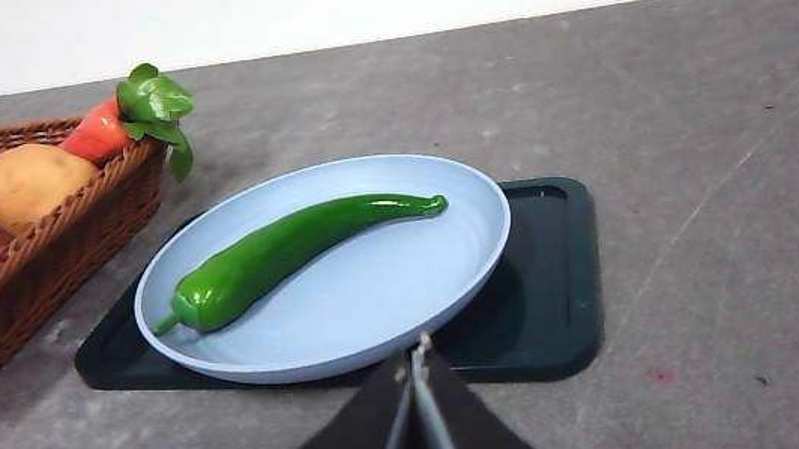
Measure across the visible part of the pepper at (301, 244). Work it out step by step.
Actual size ≈ 15.1 cm
Opposite edges: (165, 317), (400, 193)
Size in the image = √((400 − 165)² + (317 − 193)²) = 266 px
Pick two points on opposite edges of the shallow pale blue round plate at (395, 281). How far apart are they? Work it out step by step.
Actual size ≈ 19.2 cm
Opposite edges: (141, 331), (507, 209)
Size in the image = √((507 − 141)² + (331 − 209)²) = 386 px
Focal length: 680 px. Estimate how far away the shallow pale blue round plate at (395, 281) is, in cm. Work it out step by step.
Distance from the camera = focal length × actual size ÷ size in the image = 680 × 19.2 ÷ 386 = 33.8 cm
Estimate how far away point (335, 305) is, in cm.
35.5
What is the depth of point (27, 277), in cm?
36.9
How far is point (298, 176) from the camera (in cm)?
43.5
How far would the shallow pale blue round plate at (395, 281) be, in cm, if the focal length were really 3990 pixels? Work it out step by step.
Distance from the camera = focal length × actual size ÷ size in the image = 3990 × 19.2 ÷ 386 = 198.5 cm
